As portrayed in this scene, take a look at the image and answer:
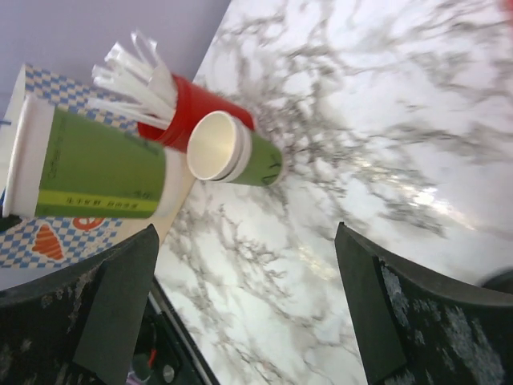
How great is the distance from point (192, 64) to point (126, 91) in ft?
0.89

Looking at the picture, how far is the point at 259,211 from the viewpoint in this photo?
19.44 inches

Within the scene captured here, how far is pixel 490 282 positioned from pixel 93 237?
565 millimetres

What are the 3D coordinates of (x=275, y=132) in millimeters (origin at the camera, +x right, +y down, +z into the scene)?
(28, -98, 496)

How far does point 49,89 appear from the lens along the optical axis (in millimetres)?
488

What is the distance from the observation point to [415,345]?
74 mm

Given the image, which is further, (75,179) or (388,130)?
(388,130)

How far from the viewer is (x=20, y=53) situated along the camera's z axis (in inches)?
19.65

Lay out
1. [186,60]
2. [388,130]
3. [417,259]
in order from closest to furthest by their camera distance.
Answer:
[417,259] → [388,130] → [186,60]

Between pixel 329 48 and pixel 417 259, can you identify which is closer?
pixel 417 259

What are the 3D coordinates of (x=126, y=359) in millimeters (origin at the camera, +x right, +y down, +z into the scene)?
(-48, 60, 113)

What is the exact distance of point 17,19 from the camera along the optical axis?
47.6 cm

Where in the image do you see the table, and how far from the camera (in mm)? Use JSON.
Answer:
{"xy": [247, 229], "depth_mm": 504}

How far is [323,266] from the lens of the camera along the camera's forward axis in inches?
16.17

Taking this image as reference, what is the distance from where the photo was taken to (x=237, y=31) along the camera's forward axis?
594 mm

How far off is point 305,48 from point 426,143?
0.800 ft

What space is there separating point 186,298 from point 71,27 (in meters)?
0.50

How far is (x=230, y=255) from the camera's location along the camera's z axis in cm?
52.1
